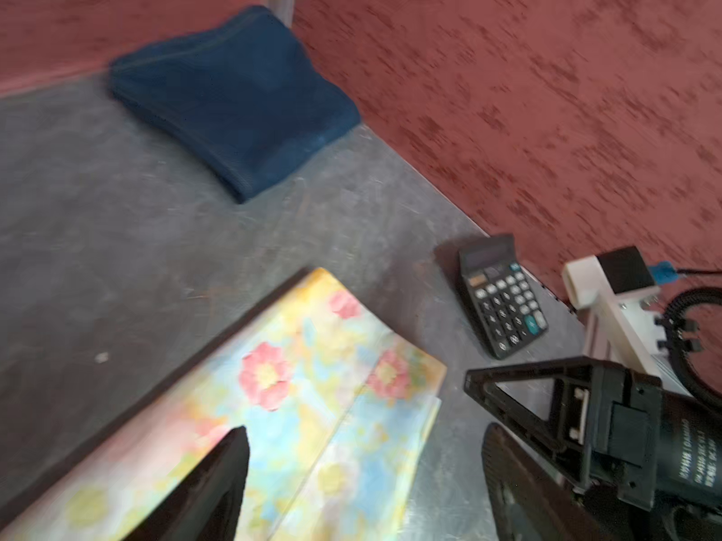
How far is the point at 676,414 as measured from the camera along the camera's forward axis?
0.174 m

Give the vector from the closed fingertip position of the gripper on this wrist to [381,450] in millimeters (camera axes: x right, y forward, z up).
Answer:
(18, 174, -97)

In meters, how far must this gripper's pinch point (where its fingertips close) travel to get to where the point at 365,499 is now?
0.199

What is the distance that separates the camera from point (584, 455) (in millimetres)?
163

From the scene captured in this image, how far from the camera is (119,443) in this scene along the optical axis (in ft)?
0.722

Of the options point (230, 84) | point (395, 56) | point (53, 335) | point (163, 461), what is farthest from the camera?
point (395, 56)

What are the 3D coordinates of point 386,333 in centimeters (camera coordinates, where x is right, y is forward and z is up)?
(2.8, 32.5, -6.3)

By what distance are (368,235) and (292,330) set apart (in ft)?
0.551

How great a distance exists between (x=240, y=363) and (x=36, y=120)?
33.2 cm

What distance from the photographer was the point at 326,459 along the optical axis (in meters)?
0.266

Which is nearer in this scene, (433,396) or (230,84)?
(433,396)

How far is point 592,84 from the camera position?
0.366 metres

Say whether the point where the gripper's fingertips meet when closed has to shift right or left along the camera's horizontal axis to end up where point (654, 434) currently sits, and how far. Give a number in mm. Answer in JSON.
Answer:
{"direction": "right", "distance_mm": 153}

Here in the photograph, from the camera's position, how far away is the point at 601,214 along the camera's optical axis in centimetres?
44.0

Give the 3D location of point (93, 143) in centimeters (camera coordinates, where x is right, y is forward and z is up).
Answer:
(-29.2, 33.6, 13.0)

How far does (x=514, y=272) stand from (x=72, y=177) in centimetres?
53.9

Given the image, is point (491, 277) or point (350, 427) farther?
point (491, 277)

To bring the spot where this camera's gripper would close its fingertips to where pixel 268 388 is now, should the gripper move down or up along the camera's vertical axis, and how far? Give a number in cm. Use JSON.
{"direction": "down", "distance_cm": 4.7}

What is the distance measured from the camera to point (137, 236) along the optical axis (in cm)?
30.9

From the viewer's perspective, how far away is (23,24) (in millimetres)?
321

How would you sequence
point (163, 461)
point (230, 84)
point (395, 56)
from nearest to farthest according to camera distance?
point (163, 461) → point (230, 84) → point (395, 56)

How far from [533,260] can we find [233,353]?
0.512m

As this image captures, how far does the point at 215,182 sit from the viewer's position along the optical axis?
0.365 m

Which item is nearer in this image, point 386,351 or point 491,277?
point 386,351

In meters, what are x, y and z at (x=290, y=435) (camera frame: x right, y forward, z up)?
(-0.061, 0.265, -0.133)

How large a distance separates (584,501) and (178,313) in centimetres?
41.0

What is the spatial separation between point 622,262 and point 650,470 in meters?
0.119
